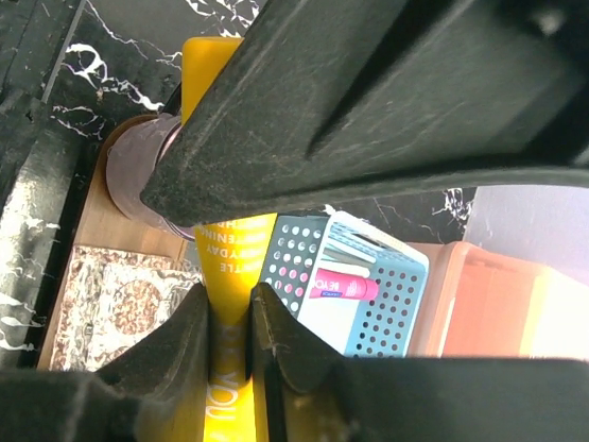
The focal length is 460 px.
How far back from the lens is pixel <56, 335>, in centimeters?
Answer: roughly 31.1 centimeters
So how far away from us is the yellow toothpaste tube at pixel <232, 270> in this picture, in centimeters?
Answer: roughly 11.5 centimeters
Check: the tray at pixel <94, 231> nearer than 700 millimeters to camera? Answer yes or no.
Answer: yes
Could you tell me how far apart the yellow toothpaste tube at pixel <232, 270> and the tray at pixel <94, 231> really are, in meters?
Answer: roughly 0.268 meters
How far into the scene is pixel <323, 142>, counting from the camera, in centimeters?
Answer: roughly 9.5 centimeters
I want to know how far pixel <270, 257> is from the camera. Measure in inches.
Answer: roughly 19.5 inches
